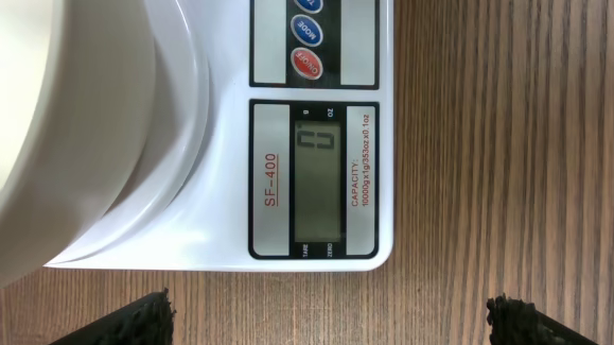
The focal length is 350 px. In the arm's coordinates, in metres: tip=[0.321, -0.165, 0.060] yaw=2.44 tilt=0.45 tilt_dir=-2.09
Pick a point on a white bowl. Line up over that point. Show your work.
White bowl: at (76, 47)
Where the gripper would land: (349, 268)
Offset right in the image ≈ -0.052 m
Offset up in the image ≈ 0.063 m
Image right, in the arm's axes = (cos(yaw), sin(yaw)) = (cos(2.44), sin(2.44)) = (-0.764, 0.645)
Image up, in the arm's axes = (-sin(yaw), cos(yaw)) = (-0.645, -0.764)
Move = offset right × image right + offset up × image up = -0.052 × (-0.764, 0.645) + 0.063 × (-0.645, -0.764) = (-0.001, -0.082) m
Target = tip + move = (0.321, -0.165) + (-0.001, -0.082) = (0.320, -0.247) m
Distance to move = √((-0.001)² + (-0.082)²) = 0.082 m
Lined up before the move (within 0.02 m)? 0.082 ≥ 0.02, so no
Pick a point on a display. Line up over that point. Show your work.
Display: at (316, 134)
Where the gripper would land: (349, 268)
Offset right in the image ≈ -0.014 m
Offset up in the image ≈ 0.057 m
Image right, in the arm's axes = (cos(yaw), sin(yaw)) = (cos(2.44), sin(2.44)) = (-0.764, 0.645)
Image up, in the arm's axes = (-sin(yaw), cos(yaw)) = (-0.645, -0.764)
Move = offset right × image right + offset up × image up = -0.014 × (-0.764, 0.645) + 0.057 × (-0.645, -0.764) = (-0.026, -0.053) m
Target = tip + move = (0.321, -0.165) + (-0.026, -0.053) = (0.295, -0.218) m
Distance to move = √((-0.026)² + (-0.053)²) = 0.059 m
Lined up before the move (within 0.02 m)? 0.059 ≥ 0.02, so no
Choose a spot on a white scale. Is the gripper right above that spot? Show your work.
White scale: at (258, 194)
Where the gripper would land: (349, 268)
Offset right in the image ≈ -0.039 m
Offset up in the image ≈ 0.032 m
Image right, in the arm's axes = (cos(yaw), sin(yaw)) = (cos(2.44), sin(2.44)) = (-0.764, 0.645)
Image up, in the arm's axes = (-sin(yaw), cos(yaw)) = (-0.645, -0.764)
Move = offset right × image right + offset up × image up = -0.039 × (-0.764, 0.645) + 0.032 × (-0.645, -0.764) = (0.009, -0.050) m
Target = tip + move = (0.321, -0.165) + (0.009, -0.050) = (0.330, -0.215) m
Distance to move = √(0.009² + (-0.050)²) = 0.051 m
Lined up (within 0.02 m)? 0.051 ≥ 0.02, so no
